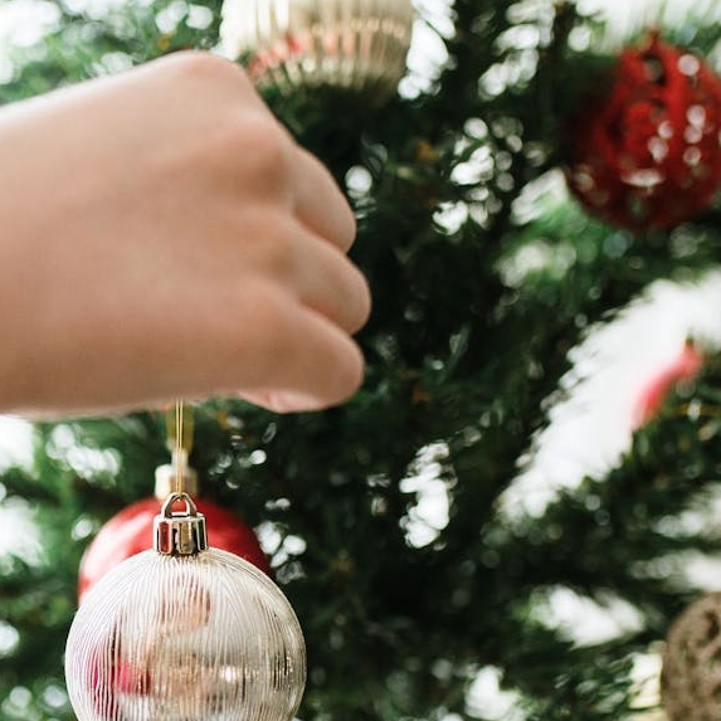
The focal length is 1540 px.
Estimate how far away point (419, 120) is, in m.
0.485
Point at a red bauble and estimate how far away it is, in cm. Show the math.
Position in the image: (652, 141)
Edges: (613, 227), (692, 53)
Span in the image = sqrt((692 - 613)^2 + (227 - 53)^2) = 191 px
Real span ≈ 5.9 cm
Depth = focal length * real span / span in the image = 1540 * 5.9 / 191 = 47.6 cm
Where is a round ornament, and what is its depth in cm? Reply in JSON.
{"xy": [184, 657], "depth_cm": 38.1}
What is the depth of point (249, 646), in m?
0.383
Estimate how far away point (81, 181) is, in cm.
30.6
